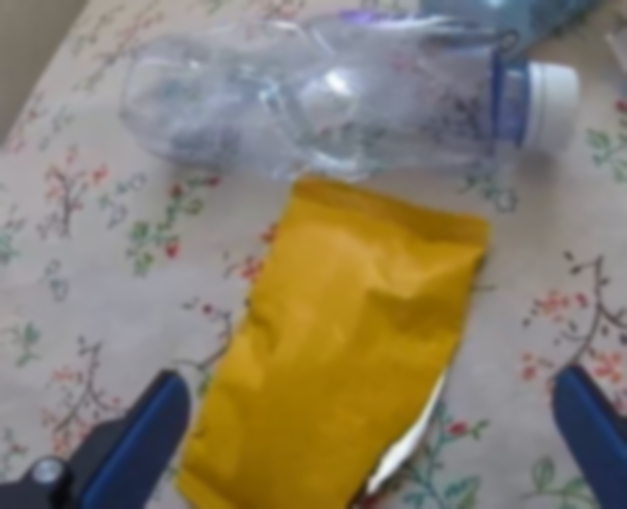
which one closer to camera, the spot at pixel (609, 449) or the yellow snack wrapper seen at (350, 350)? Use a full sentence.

When the spot at pixel (609, 449) and the yellow snack wrapper seen at (350, 350) are compared by distance to the camera, the closer is the spot at pixel (609, 449).

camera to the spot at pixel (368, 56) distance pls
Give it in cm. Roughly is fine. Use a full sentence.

The distance between the lens and the spot at pixel (368, 56) is 14 centimeters.

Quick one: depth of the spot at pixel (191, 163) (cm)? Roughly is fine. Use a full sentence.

The camera depth at the spot at pixel (191, 163) is 19 centimeters.

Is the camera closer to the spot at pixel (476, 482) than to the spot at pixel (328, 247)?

yes

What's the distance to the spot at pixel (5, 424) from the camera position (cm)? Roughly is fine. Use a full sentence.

The distance between the lens and the spot at pixel (5, 424) is 18 centimeters.

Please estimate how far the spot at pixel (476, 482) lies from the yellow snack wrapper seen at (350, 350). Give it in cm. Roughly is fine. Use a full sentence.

The distance separating the spot at pixel (476, 482) and the yellow snack wrapper seen at (350, 350) is roughly 6 centimeters.

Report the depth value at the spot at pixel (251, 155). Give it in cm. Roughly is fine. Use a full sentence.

Looking through the camera, the spot at pixel (251, 155) is about 17 centimeters away.

